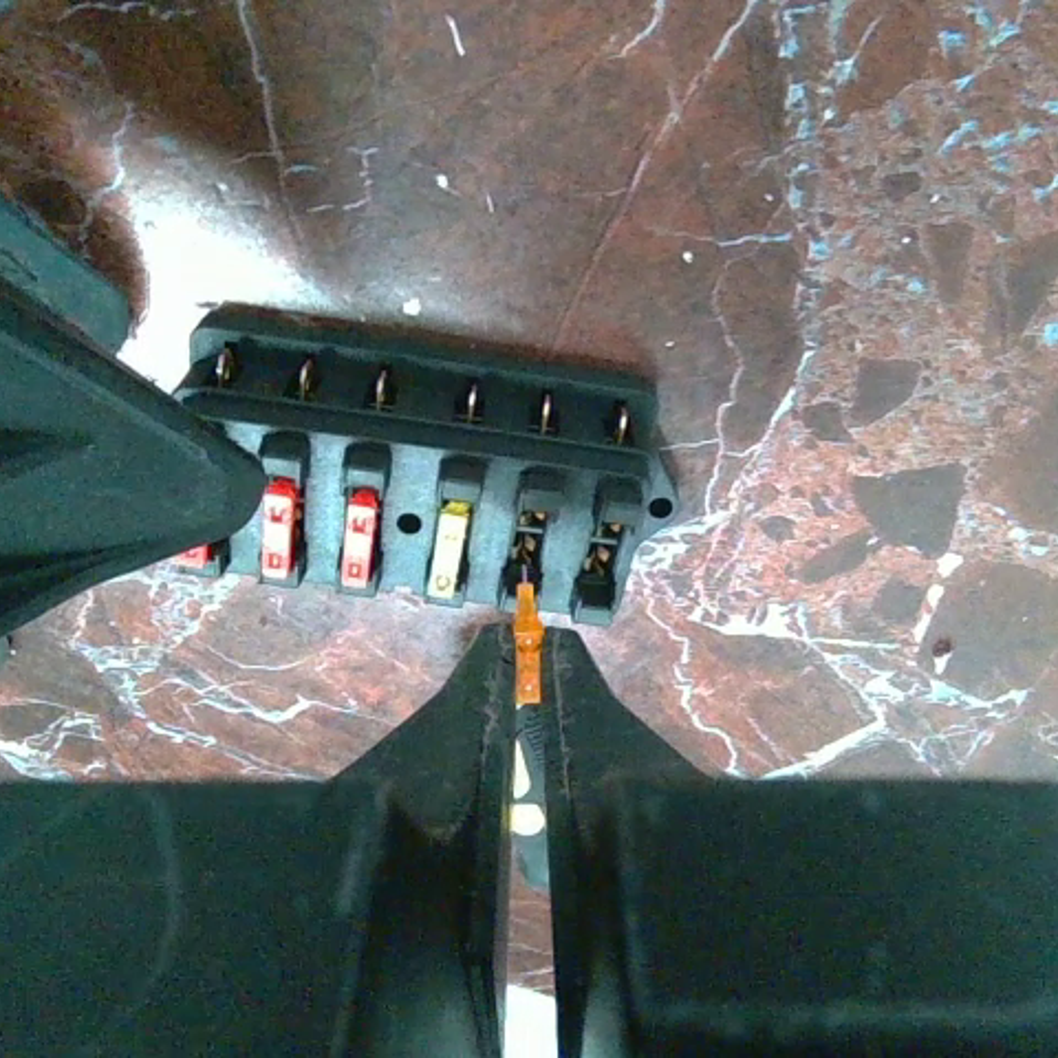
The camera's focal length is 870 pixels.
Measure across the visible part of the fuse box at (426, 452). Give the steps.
Physical size ~ 5.1 cm
Opposite edges: (409, 590), (441, 341)
Size in pixels = sqrt((441 - 409)**2 + (590 - 341)**2) = 251 px
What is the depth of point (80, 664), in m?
0.220
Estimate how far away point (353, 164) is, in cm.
15.6
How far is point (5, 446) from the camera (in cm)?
10.2
